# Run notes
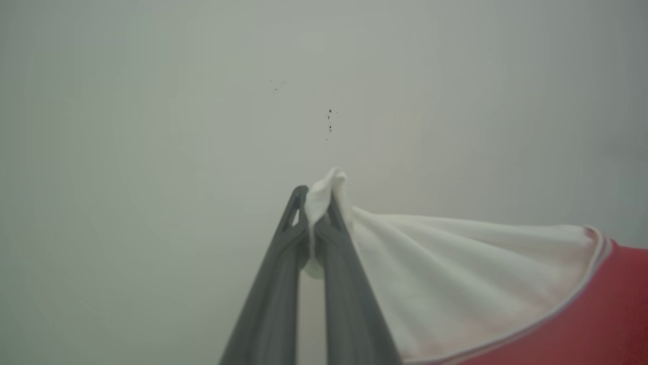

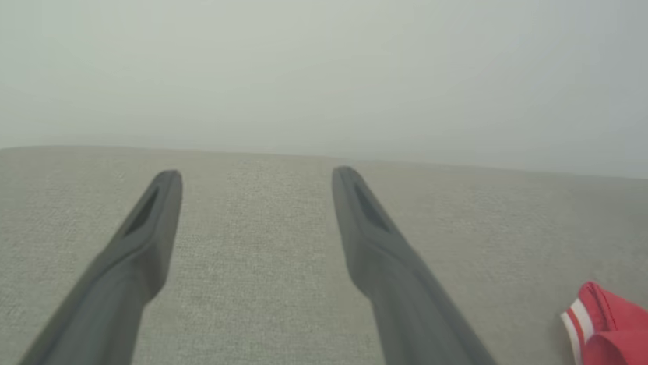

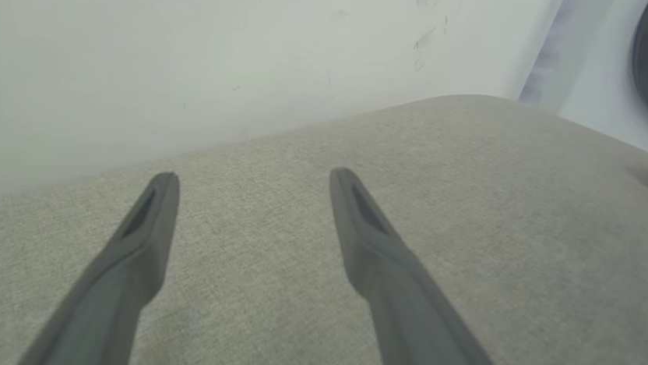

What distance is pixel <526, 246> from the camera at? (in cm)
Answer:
24.1 cm
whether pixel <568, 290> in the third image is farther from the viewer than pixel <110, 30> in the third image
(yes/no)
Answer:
no
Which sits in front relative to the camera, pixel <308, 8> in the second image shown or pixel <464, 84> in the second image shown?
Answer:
pixel <308, 8> in the second image shown
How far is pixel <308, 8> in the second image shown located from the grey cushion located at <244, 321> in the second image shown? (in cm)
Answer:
45.1 cm
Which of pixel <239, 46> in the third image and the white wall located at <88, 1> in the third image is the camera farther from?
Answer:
pixel <239, 46> in the third image
